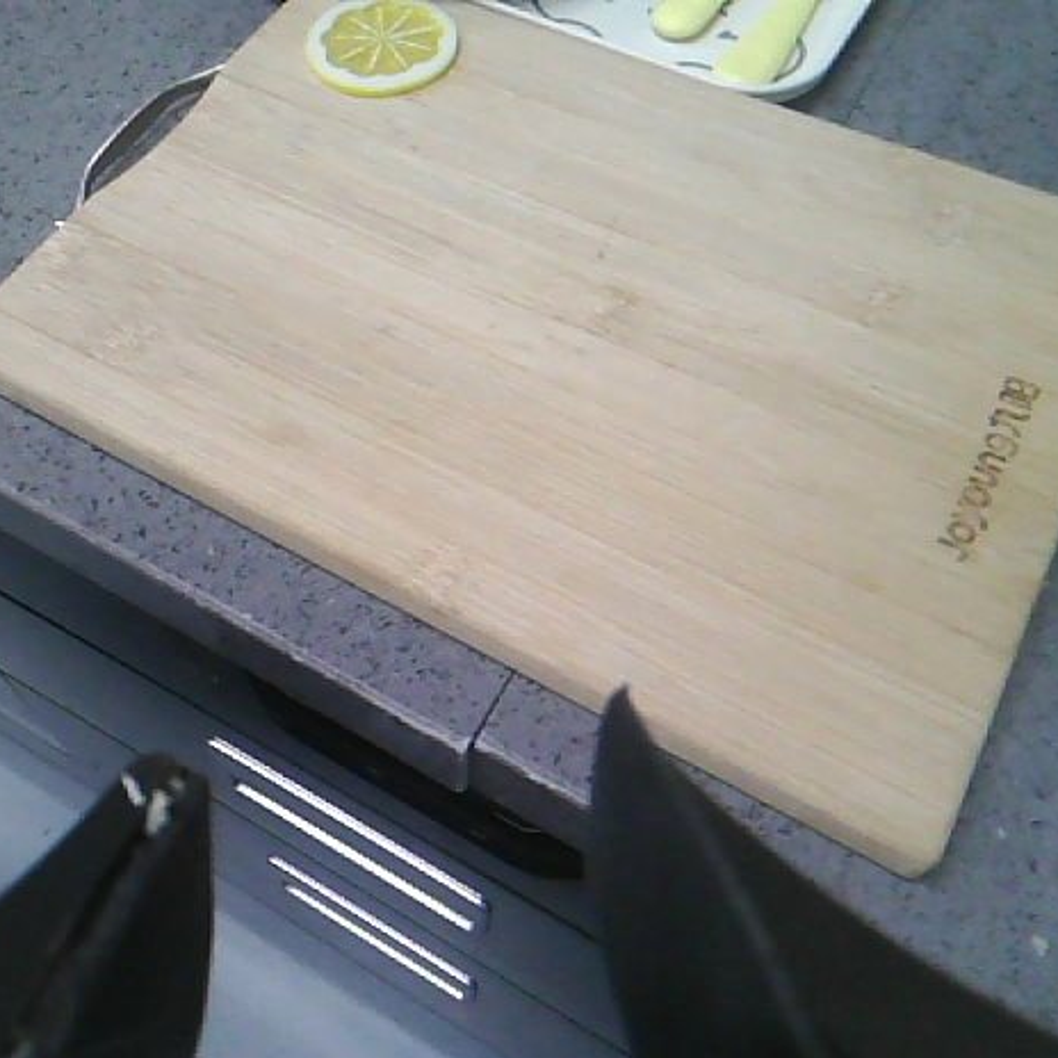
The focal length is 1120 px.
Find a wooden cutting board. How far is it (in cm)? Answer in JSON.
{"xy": [692, 393], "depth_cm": 34.6}
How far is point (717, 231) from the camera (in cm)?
38.1
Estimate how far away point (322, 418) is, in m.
0.349
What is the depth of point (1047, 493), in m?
0.322
